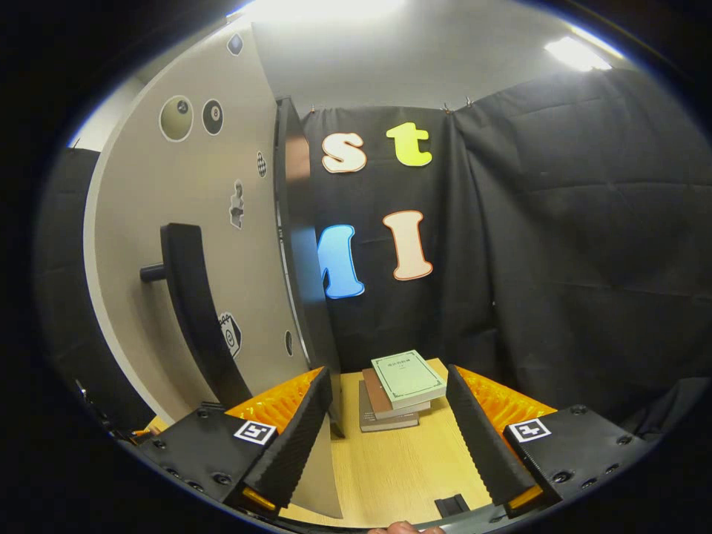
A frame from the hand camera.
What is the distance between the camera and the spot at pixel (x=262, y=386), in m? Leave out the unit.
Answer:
0.189
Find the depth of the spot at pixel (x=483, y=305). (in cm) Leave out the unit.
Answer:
79.9
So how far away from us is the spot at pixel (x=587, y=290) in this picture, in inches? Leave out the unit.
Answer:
16.8
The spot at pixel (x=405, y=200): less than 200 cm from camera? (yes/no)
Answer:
yes
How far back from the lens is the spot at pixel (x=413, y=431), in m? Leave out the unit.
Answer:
0.467
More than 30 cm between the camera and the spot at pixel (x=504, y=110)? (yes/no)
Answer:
yes
